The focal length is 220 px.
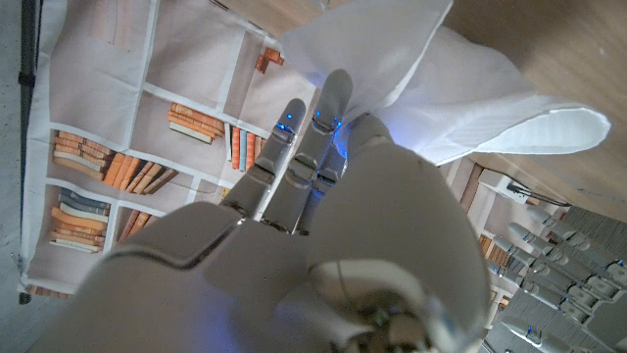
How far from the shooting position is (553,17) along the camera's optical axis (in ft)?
0.50

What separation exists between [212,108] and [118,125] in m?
0.22

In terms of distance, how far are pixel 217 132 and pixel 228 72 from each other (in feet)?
0.45

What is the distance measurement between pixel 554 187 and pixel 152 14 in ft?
3.28

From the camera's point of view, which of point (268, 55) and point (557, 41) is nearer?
point (557, 41)

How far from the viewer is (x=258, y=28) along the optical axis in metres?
0.50

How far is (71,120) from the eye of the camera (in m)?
0.51

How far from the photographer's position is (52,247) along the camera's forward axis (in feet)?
1.91

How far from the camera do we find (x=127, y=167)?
54.3 cm

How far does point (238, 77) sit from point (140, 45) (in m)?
0.21

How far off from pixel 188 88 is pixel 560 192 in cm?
93.9

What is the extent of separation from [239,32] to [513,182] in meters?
0.88

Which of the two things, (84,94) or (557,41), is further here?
(84,94)

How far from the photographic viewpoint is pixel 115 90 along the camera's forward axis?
19.63 inches

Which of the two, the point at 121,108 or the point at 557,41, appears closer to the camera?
the point at 557,41

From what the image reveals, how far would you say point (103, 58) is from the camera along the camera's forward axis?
1.572 ft

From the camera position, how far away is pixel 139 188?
56.1cm

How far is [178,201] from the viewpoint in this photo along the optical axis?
581 mm

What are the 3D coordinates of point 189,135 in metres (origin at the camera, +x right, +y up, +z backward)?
(-0.299, 0.106, -0.541)

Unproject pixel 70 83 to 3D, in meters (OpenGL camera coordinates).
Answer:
(-0.536, 0.203, -0.486)

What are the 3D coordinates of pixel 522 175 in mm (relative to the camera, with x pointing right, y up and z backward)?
(562, 17, -572)
